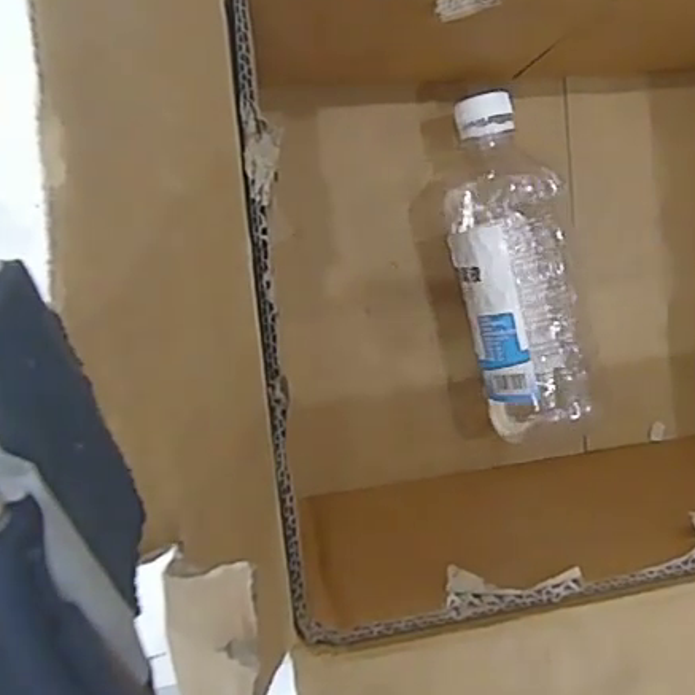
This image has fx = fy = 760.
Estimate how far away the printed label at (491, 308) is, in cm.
38.4
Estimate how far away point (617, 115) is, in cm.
44.6
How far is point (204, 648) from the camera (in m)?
0.158
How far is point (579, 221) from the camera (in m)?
0.443
